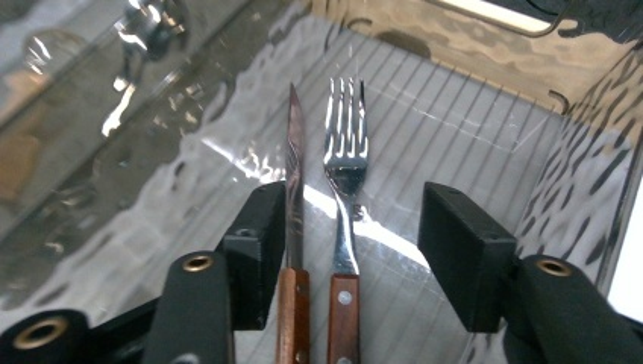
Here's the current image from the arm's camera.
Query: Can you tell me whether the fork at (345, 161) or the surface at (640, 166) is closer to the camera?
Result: the surface at (640, 166)
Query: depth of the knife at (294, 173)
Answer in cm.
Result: roughly 18.2 cm
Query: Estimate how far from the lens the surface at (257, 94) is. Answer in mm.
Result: roughly 178 mm
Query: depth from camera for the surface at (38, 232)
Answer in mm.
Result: roughly 147 mm
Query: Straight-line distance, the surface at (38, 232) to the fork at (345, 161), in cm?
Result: roughly 14.9 cm
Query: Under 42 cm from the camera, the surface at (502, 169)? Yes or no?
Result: yes
